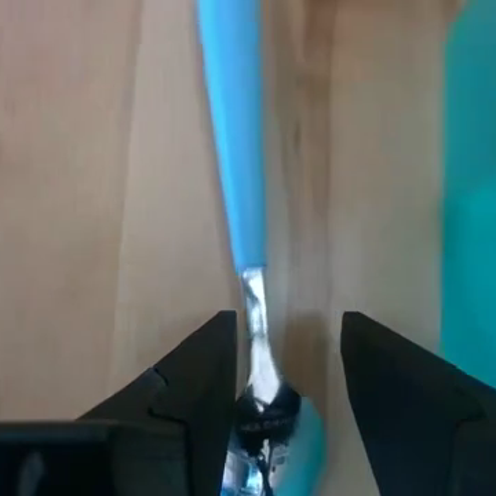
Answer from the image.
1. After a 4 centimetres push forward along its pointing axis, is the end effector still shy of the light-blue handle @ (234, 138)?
no
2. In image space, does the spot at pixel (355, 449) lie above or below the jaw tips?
below
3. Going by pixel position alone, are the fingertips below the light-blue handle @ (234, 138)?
yes
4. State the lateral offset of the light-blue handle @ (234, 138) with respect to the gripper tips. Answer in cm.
left 1.4 centimetres
